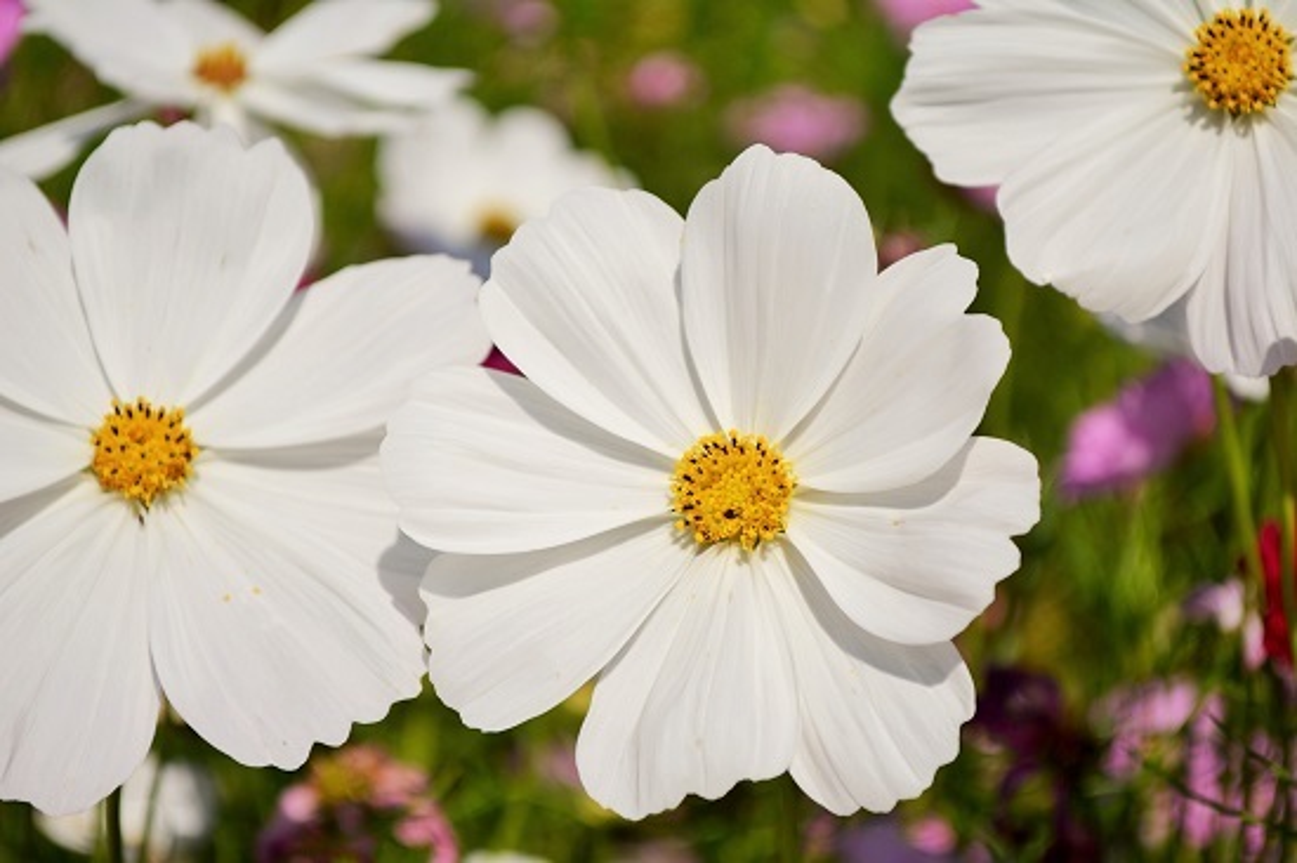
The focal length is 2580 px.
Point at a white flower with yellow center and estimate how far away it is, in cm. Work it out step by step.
Pixel: (718, 491)
Edge pixels: (703, 189), (746, 774)
Span in pixels = sqrt((746 - 703)^2 + (774 - 189)^2) = 587 px
Physical span ≈ 7.3 cm
Depth = focal length * physical span / span in pixels = 2580 * 7.3 / 587 = 32.1 cm
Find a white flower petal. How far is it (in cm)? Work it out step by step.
Pixel: (272, 626)
Edge pixels: (178, 508), (350, 729)
Span in pixels = sqrt((350 - 178)^2 + (729 - 508)^2) = 280 px
Physical span ≈ 3.6 cm
Depth = focal length * physical span / span in pixels = 2580 * 3.6 / 280 = 33.2 cm
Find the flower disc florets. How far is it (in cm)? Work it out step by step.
Pixel: (732, 489)
Edge pixels: (673, 486), (791, 493)
Span in pixels = sqrt((791 - 673)^2 + (493 - 486)^2) = 118 px
Physical span ≈ 1.5 cm
Depth = focal length * physical span / span in pixels = 2580 * 1.5 / 118 = 32.8 cm
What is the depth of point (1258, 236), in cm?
32.9
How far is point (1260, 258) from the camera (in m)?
0.327
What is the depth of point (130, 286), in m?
0.350
